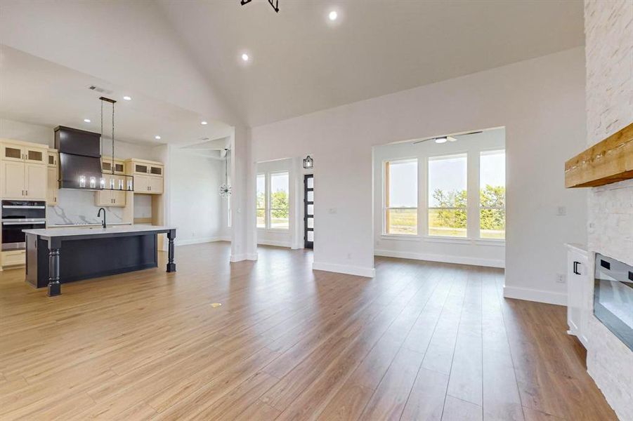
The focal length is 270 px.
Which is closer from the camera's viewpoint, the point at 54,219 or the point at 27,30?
the point at 27,30

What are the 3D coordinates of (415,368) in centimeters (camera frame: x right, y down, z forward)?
(77, 123, 209)

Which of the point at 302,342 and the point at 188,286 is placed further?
the point at 188,286

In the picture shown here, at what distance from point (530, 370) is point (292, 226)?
7.15 m

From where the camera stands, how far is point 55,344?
8.10 feet

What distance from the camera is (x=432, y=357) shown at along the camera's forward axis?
2252 mm

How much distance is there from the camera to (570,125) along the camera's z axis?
11.2ft

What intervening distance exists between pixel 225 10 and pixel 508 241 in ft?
17.9

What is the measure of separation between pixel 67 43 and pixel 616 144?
18.7ft

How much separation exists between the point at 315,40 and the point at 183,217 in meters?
7.41

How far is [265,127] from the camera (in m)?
6.33

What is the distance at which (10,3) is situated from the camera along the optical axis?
3.15 metres

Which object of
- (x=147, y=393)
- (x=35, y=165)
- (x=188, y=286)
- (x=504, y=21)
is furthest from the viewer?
(x=35, y=165)

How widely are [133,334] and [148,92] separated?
3.90 meters

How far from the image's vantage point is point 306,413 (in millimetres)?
1621

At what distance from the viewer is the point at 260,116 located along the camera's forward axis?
6.08 meters

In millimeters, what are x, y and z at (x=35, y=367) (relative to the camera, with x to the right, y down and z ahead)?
(-2198, 1228, 2107)

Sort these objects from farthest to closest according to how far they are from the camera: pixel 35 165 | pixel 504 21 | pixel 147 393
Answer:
pixel 35 165, pixel 504 21, pixel 147 393

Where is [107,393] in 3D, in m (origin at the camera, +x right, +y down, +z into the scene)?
(-1.40, 1.23, 1.81)

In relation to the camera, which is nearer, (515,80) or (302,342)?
(302,342)

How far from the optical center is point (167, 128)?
675cm

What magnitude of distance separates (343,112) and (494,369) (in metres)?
4.47

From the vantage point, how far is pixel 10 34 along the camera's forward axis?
10.5 feet
